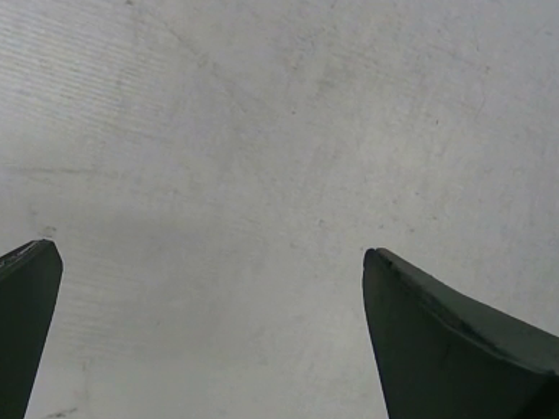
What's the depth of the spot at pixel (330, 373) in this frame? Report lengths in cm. 38.4cm
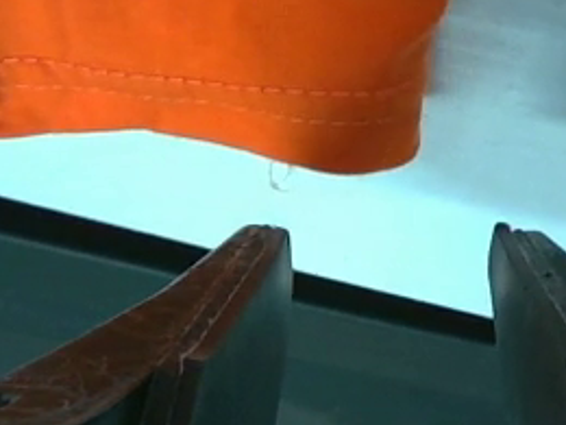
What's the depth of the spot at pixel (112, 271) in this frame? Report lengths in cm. 25.6cm
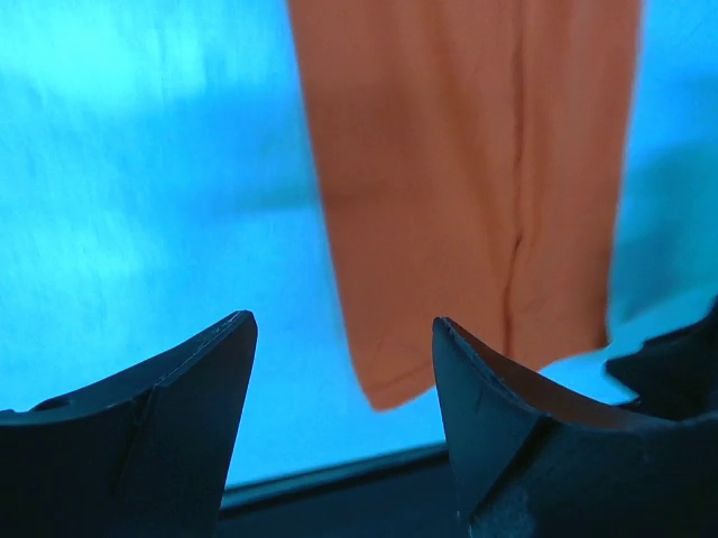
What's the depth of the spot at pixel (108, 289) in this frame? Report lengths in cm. 23.2cm
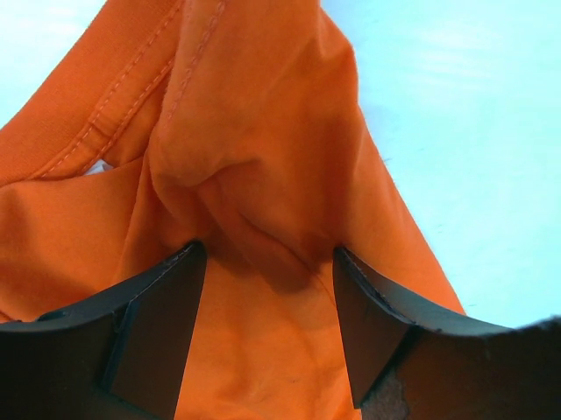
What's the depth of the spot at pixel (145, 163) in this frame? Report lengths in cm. 12.6cm
